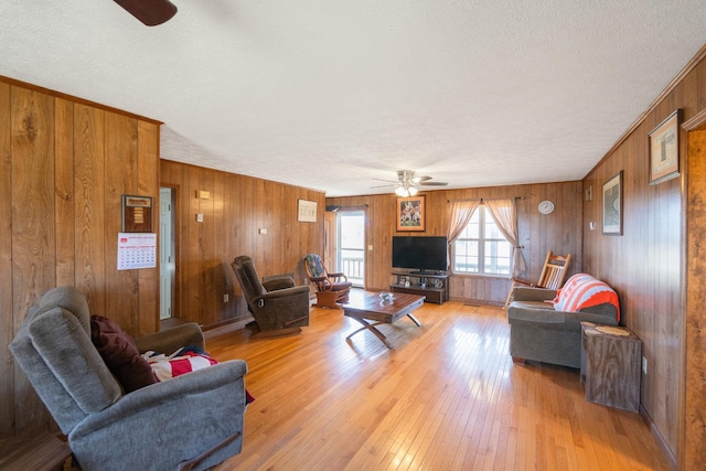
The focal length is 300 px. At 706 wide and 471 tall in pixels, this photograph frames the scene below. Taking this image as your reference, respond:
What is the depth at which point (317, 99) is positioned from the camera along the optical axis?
6.69ft

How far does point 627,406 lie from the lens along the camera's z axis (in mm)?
2316

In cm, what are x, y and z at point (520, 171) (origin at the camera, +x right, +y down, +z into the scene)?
(242, -93, 430)

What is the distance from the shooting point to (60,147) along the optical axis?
1.97 meters

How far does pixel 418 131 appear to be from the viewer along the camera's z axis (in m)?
2.67

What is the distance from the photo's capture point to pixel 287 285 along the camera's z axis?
15.9 feet

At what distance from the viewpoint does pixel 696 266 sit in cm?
159

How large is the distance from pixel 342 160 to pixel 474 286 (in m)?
3.83

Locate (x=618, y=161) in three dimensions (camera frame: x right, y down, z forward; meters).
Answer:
(2.66, -0.74, 2.98)

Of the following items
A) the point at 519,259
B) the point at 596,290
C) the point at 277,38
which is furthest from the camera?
the point at 519,259

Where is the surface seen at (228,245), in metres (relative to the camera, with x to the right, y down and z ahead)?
(-1.87, 0.15, 4.48)

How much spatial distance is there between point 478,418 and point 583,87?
2381mm

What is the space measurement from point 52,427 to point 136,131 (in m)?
2.12

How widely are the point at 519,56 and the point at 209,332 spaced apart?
4420 millimetres

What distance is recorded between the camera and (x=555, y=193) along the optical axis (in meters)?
5.14

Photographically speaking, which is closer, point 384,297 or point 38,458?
point 38,458

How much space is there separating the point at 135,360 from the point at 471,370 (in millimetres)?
2869

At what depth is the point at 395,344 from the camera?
12.1 ft

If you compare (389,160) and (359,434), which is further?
(389,160)

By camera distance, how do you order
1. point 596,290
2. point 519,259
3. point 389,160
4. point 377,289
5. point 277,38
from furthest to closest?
point 377,289, point 519,259, point 389,160, point 596,290, point 277,38

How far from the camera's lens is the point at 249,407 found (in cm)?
236

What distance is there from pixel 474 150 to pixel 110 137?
3303 mm
